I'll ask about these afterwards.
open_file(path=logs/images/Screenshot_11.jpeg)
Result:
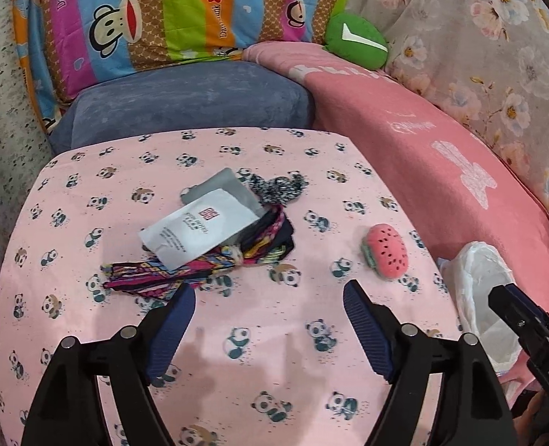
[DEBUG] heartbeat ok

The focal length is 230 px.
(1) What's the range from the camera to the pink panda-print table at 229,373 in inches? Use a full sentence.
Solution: The scene depth at the pink panda-print table at 229,373 is 7.2 inches.
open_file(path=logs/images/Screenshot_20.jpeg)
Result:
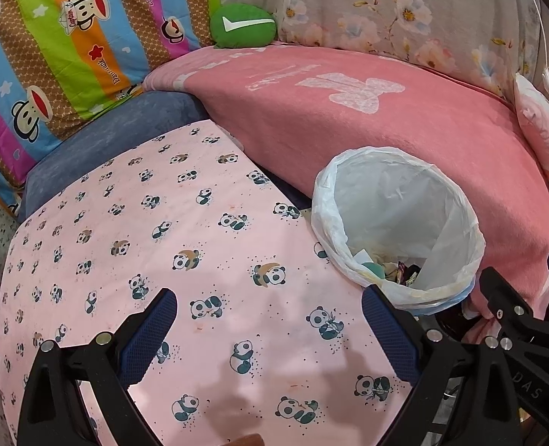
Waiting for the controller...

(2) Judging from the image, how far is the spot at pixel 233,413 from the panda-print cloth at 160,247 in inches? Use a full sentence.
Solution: The distance separating the spot at pixel 233,413 and the panda-print cloth at 160,247 is roughly 8.6 inches.
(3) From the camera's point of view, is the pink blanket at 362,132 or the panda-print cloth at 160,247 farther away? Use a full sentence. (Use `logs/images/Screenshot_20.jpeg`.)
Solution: For the panda-print cloth at 160,247 versus the pink blanket at 362,132, the deeper object is the pink blanket.
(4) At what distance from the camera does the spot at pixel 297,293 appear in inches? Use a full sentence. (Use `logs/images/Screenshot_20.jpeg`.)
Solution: The distance between the lens and the spot at pixel 297,293 is 9.1 inches.
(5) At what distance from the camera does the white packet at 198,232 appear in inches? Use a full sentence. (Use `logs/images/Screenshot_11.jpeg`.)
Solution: The photo places the white packet at 198,232 at a depth of 8.5 inches.
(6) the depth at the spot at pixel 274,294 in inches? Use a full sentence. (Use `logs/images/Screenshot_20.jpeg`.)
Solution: By my estimate, the spot at pixel 274,294 is 9.2 inches from the camera.
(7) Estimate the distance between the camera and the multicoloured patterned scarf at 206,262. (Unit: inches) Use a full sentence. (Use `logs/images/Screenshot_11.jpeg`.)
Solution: The photo places the multicoloured patterned scarf at 206,262 at a depth of 8.6 inches.
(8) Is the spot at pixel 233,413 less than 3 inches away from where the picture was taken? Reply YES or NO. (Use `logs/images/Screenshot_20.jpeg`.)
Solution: NO
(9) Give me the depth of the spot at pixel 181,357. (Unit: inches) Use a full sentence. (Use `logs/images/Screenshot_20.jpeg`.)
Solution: The distance between the lens and the spot at pixel 181,357 is 7.6 inches.
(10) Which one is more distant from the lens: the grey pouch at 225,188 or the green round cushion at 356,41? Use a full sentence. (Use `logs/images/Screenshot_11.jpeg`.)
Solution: As for the grey pouch at 225,188 and the green round cushion at 356,41, the farther away is the green round cushion.
